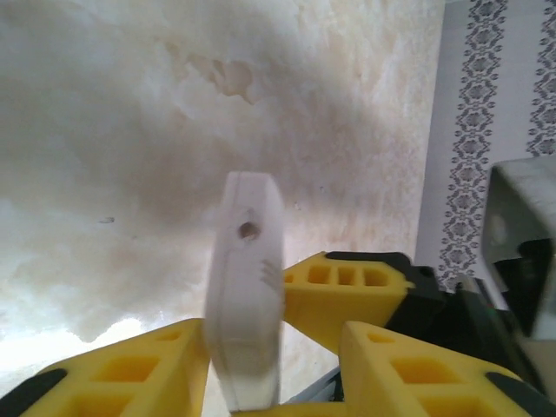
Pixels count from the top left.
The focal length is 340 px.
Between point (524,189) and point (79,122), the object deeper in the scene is point (79,122).
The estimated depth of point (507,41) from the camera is 27.8 in.
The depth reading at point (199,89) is 8.3 in.
